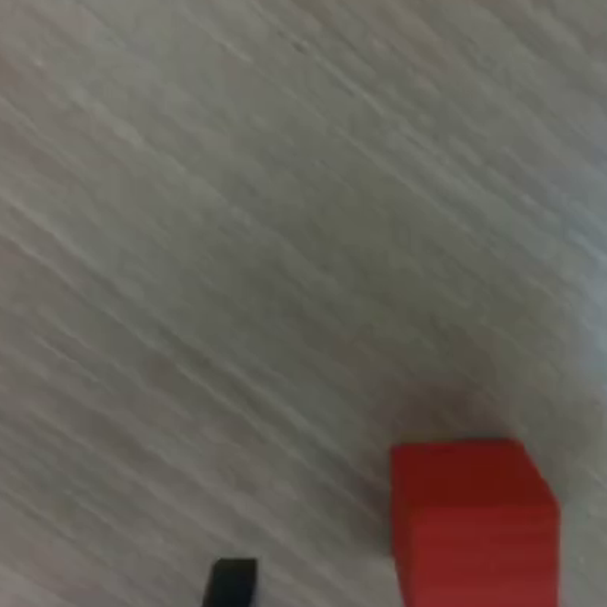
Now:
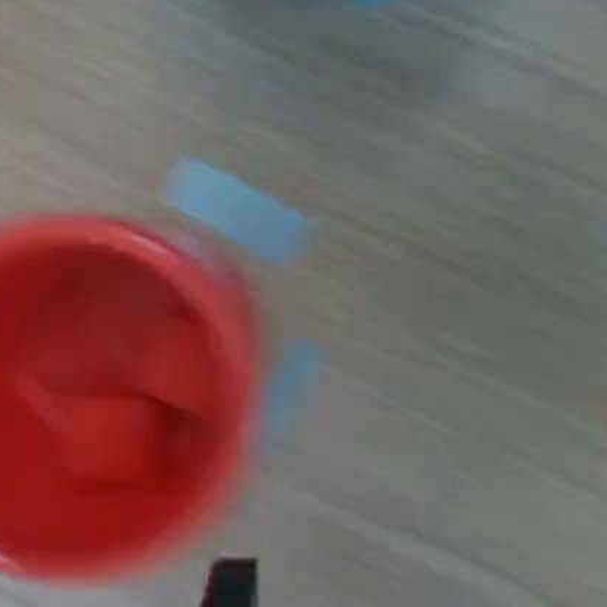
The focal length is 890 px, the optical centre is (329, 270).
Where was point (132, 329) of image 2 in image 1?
out of view
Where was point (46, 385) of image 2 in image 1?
out of view
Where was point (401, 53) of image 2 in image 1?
out of view
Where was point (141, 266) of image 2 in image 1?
out of view
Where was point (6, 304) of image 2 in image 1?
out of view
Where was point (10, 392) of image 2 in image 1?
out of view
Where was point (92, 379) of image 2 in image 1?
out of view
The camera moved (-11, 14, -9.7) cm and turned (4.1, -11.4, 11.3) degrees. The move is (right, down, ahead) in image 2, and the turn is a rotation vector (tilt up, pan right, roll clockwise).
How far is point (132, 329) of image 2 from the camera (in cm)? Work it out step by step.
In image 1: out of view, so can't triangulate
Depth by eye ≈ 28.7 cm
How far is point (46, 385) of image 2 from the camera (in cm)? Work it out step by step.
In image 1: out of view, so can't triangulate
Depth by eye ≈ 29.2 cm
